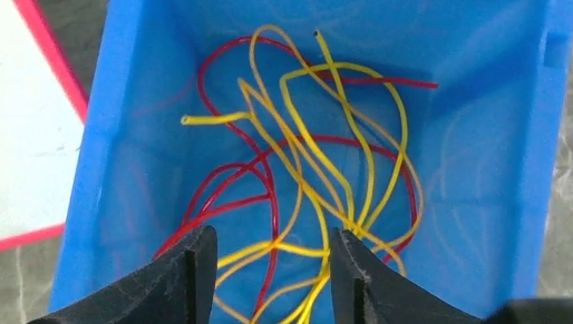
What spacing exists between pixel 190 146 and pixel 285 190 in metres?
0.055

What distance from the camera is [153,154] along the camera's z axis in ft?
0.640

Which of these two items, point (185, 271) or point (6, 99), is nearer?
point (185, 271)

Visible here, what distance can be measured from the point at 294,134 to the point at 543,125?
12.6 cm

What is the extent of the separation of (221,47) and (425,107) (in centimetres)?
11.5

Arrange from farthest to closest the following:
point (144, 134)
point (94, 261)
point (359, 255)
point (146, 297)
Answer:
1. point (144, 134)
2. point (94, 261)
3. point (359, 255)
4. point (146, 297)

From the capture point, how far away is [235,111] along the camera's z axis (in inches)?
10.19

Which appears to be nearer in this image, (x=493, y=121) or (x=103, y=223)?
(x=103, y=223)

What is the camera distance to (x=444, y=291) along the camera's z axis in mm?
199

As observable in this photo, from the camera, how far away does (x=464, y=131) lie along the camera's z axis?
0.213m

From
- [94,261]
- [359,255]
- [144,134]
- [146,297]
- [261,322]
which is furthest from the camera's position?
[261,322]

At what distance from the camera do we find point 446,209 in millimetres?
218

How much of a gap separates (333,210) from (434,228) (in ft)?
0.170

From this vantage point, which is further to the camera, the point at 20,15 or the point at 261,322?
the point at 261,322

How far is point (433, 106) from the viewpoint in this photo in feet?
0.845

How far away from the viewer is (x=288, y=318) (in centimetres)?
24.8

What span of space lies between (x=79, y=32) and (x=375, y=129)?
170 mm

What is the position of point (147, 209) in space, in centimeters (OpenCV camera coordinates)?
(-5.7, 2.0, 20.0)

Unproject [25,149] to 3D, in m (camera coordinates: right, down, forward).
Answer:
(-0.106, -0.005, 0.197)

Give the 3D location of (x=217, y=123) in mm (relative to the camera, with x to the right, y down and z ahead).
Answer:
(-35, -20, 250)

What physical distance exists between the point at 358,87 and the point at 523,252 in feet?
0.451

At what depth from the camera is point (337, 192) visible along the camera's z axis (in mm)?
257

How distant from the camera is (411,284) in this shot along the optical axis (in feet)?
0.303
